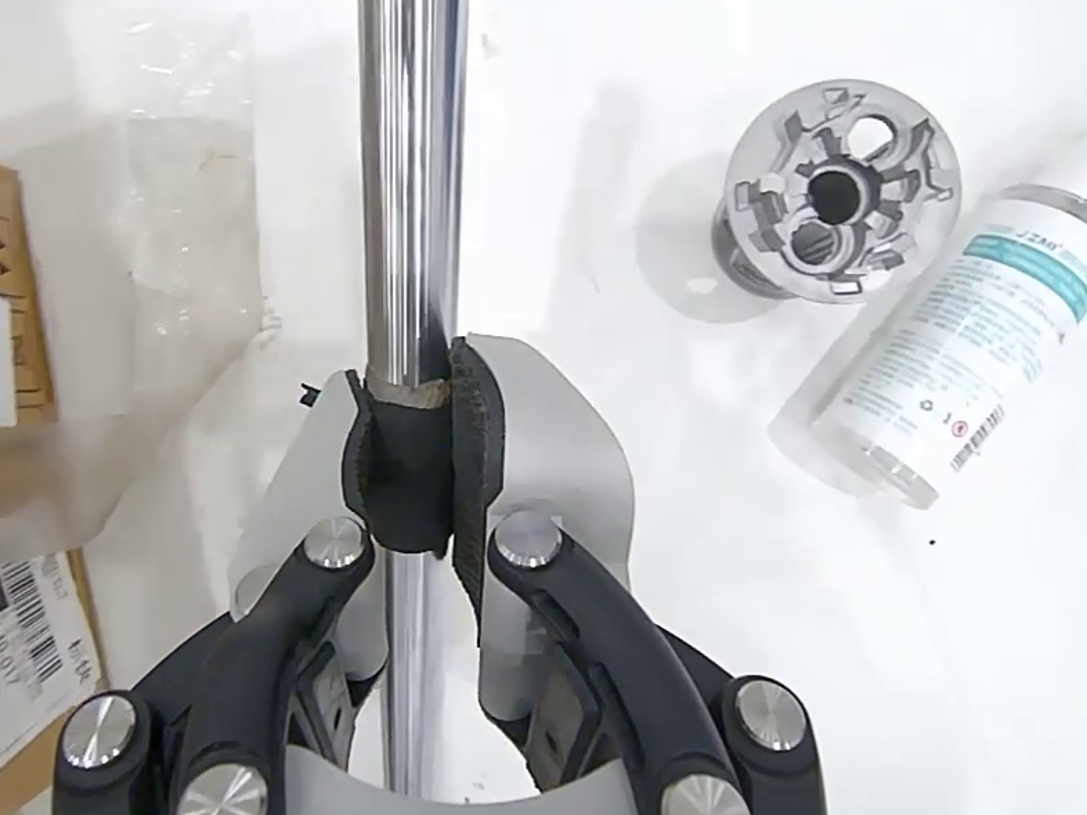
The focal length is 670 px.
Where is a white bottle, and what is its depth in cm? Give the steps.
Location: (928, 392)
Edge pixels: (957, 249), (1067, 335)
Size in the image = √((1067 − 957)² + (335 − 249)²) = 140 px
Real size ≈ 3.8 cm
Depth = focal length × real size / size in the image = 670 × 3.8 / 140 = 18.2 cm
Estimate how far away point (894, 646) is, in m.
0.215
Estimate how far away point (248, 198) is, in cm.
25.4
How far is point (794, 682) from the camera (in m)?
0.220
